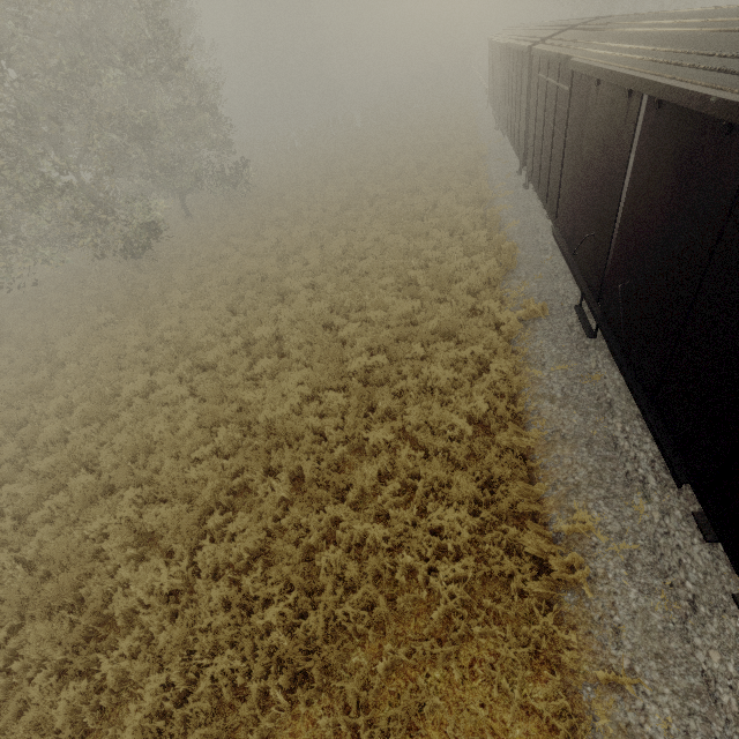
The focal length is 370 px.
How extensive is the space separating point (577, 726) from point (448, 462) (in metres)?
3.69

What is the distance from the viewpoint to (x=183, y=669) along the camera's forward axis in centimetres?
543

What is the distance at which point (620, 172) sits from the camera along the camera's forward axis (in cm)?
576

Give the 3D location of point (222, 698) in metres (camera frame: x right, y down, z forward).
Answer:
(-2.05, 4.57, 5.14)

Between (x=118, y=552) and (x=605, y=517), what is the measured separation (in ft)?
27.6

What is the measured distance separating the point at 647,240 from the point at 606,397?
3119 mm

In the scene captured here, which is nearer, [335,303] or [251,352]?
[251,352]

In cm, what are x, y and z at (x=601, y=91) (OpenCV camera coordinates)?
(399, -478, 636)

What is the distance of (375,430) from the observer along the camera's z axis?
7836mm

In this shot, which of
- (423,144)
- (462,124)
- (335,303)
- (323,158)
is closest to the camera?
(335,303)

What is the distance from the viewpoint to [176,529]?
7160 mm

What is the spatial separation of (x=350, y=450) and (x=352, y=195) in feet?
57.8

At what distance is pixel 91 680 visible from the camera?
5.55 m

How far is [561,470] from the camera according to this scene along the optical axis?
20.6 feet

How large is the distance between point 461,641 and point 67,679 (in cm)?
616

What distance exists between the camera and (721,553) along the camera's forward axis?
4.76 meters

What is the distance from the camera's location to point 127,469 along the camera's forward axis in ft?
27.8

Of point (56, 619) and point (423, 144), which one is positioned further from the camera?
point (423, 144)

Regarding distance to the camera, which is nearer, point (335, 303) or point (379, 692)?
point (379, 692)

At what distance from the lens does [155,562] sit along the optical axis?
6.62 metres

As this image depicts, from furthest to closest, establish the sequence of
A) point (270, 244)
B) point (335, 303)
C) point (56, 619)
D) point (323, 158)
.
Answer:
point (323, 158)
point (270, 244)
point (335, 303)
point (56, 619)

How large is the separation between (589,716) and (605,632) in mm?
896
